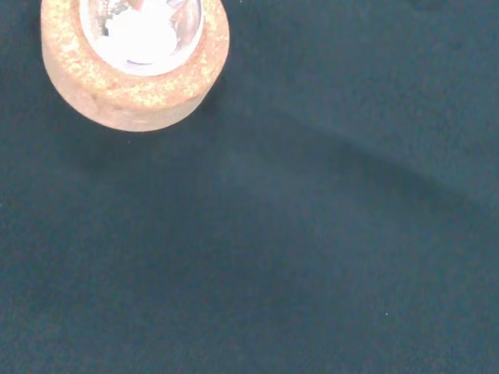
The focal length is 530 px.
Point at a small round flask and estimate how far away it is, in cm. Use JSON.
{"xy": [141, 9], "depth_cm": 20.2}
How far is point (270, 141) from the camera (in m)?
0.263
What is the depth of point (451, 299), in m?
0.273
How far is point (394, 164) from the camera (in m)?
0.284
